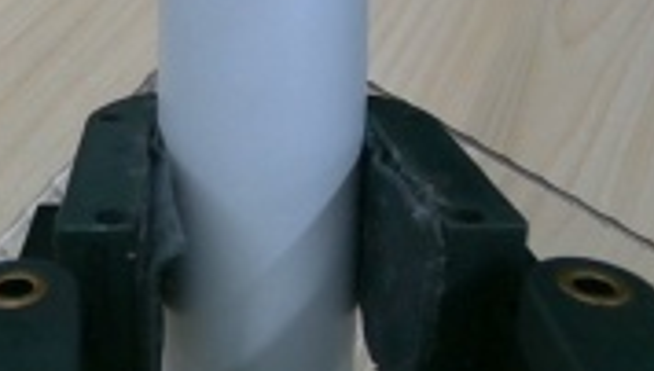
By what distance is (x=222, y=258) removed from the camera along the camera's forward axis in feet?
0.298

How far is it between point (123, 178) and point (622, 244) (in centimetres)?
20.8

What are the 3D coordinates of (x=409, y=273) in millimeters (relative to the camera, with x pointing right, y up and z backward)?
(8, -8, -82)

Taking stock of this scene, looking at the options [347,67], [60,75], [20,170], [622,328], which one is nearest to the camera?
[622,328]

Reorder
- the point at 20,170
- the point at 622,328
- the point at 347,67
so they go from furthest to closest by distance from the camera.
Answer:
1. the point at 20,170
2. the point at 347,67
3. the point at 622,328

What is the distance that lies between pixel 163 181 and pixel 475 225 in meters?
0.034

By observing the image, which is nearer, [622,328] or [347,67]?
[622,328]

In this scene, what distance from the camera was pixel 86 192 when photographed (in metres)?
0.077

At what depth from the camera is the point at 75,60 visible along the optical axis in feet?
0.920

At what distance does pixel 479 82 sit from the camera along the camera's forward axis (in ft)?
0.987

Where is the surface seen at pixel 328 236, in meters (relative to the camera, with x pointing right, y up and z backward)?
(0.000, -0.006, -0.094)

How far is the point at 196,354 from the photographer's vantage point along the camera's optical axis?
0.095 meters

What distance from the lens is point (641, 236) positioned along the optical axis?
0.263m

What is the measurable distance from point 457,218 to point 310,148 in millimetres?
19

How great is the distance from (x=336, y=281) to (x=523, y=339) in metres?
0.027

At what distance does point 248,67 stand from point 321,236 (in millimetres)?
22

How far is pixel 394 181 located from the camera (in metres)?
0.086

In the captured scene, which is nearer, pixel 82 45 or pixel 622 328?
pixel 622 328

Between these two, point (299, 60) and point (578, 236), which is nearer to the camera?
point (299, 60)

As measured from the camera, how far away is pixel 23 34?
28.4 cm

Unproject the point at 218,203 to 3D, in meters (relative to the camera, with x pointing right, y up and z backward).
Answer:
(-0.012, -0.002, -0.089)

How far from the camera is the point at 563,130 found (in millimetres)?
293

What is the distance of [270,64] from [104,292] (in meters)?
0.030
